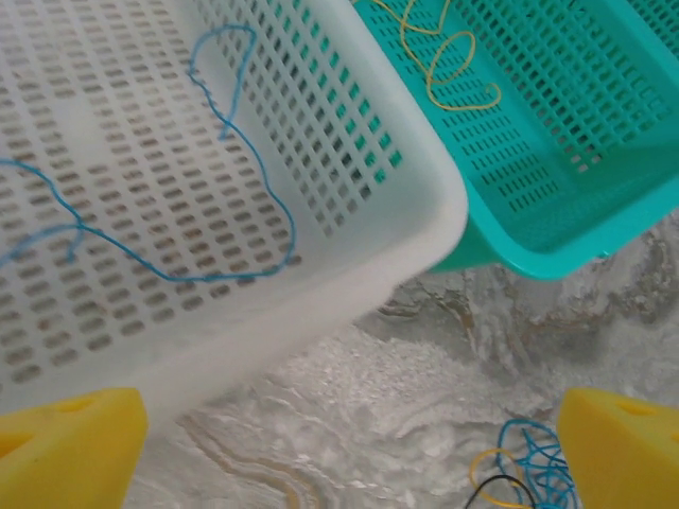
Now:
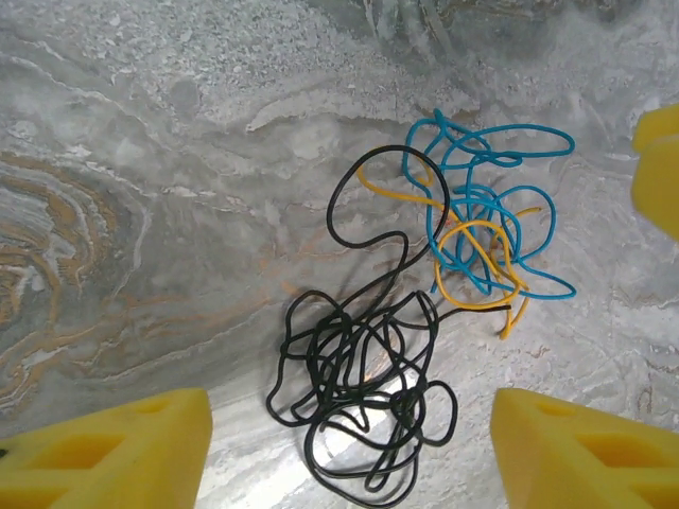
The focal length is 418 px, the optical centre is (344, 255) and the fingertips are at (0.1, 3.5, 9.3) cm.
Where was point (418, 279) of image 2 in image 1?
out of view
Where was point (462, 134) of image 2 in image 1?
[539, 431]
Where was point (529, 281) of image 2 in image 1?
out of view
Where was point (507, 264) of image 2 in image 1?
out of view
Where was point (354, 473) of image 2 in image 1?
out of view
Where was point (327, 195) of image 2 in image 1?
[447, 485]
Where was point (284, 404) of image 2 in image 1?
out of view
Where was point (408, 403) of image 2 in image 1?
out of view
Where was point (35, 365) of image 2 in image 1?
out of view
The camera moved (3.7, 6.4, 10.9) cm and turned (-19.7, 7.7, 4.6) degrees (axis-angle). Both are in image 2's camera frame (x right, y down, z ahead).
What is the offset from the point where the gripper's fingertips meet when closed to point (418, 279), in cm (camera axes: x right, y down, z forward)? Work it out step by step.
Same point in image 1: out of view, so can't triangulate
Estimated depth ≈ 18.1 cm
Right of the camera = (x − centre x) × depth / focal length = (418 − 344) × 18.1 / 418 = 3.2 cm
Down from the camera = (y − centre y) × depth / focal length = (279 − 255) × 18.1 / 418 = 1.0 cm
From the fingertips = (right, down, depth) − fingertips = (3.2, 1.0, 18.1) − (0.1, 3.5, 9.3) = (3.1, -2.5, 8.8) cm
If I closed now, would that point be between the fingertips? no
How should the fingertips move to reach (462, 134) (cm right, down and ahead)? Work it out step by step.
Same point in image 1: (539, 431)
Lens distortion: small
Without the rotation = (539, 431) rotated by (19.7, -7.7, -4.6) degrees = (469, 261)
Parallax in y = 261 − 134 = 127 px
Pixels from centre = 261 − 255 = 6 px
Depth = (focal length × move down − pixels from centre × move ahead) / parallax = (418 × 6.4 − 6 × 10.9) / 127 = (2675.2 − 65.4) / 127 = 2609.8 / 127 = 20.5 cm
Right of the camera = (x − centre x) × depth / focal length = (462 − 344) × 20.5 / 418 = 5.8 cm
Down from the camera = (y − centre y) × depth / focal length = (134 − 255) × 20.5 / 418 = -5.9 cm
From the fingertips = (right, down, depth) − fingertips = (5.8, -5.9, 20.5) − (0.1, 3.5, 9.3) = (5.7, -9.4, 11.2) cm
If I closed now, would that point be between the fingertips? no
